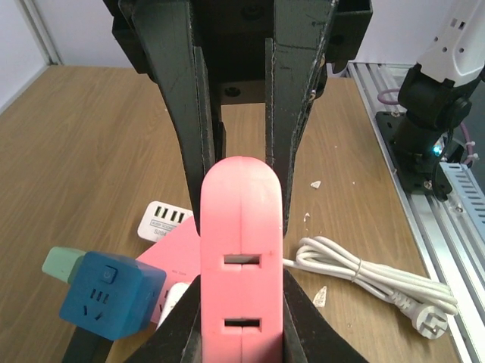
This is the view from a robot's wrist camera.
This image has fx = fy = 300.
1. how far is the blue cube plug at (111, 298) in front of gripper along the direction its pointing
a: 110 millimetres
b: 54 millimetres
a
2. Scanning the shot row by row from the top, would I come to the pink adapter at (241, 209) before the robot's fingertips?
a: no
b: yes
b
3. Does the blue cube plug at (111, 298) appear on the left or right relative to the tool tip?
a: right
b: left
b
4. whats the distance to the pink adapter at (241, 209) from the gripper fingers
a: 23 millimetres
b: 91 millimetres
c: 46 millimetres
c
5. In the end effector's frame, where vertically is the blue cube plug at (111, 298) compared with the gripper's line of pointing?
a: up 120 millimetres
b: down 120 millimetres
b
